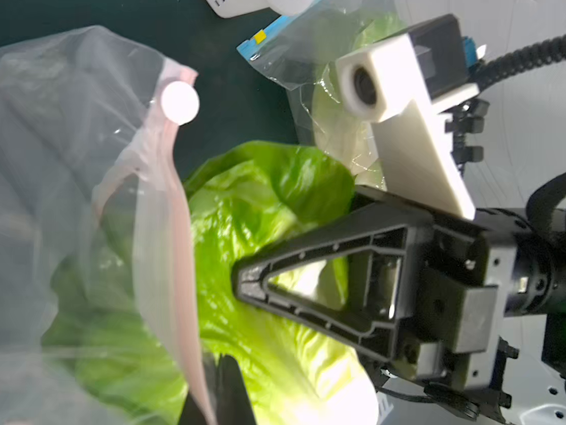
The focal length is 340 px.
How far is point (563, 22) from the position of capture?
0.547m

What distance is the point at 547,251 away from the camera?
0.666ft

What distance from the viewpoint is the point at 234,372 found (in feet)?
0.287

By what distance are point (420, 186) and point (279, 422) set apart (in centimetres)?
11.2

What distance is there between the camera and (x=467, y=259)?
0.161 m

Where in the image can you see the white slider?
[180,102]

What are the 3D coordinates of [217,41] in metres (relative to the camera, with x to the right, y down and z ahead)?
(-0.072, -0.174, 0.352)

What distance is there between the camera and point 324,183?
17.8 centimetres

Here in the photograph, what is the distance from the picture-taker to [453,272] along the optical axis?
16.4 cm

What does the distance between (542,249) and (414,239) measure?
0.082m

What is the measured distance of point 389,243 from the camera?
6.46 inches

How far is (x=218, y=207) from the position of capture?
0.492 ft

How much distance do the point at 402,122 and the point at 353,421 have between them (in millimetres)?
124

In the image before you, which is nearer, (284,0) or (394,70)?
(394,70)

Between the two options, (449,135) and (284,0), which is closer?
(449,135)

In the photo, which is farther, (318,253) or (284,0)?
(284,0)

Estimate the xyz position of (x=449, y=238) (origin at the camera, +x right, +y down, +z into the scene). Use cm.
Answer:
(6.8, 0.9, 16.4)

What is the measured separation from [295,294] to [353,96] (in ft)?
0.300
